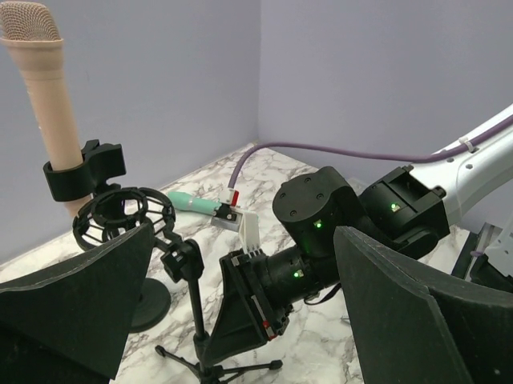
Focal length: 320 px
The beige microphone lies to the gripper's left.
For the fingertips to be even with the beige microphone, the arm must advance 20.9 cm.
